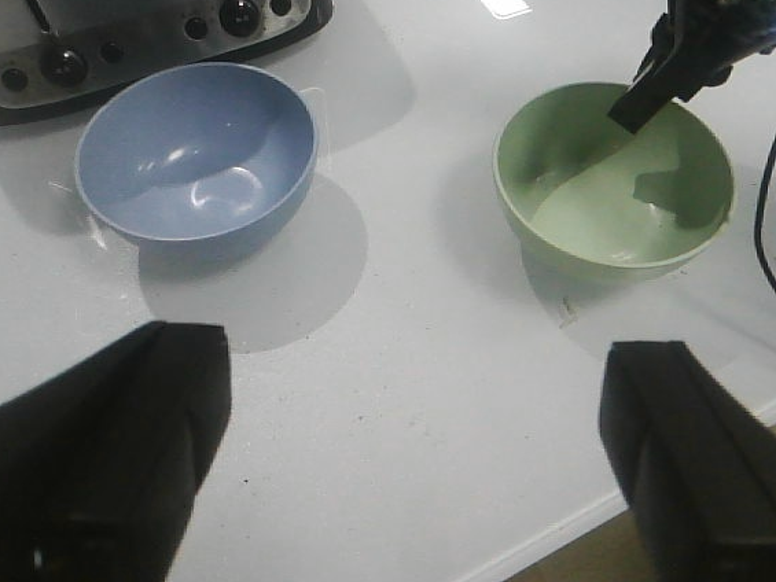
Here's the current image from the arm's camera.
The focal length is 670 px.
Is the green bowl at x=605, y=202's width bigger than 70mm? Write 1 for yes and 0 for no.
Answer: 1
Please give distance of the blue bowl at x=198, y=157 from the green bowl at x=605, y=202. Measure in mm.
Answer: ~264mm
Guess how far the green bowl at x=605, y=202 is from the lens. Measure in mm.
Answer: The green bowl at x=605, y=202 sits about 430mm away.
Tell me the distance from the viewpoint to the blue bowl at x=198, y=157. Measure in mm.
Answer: Around 438mm.
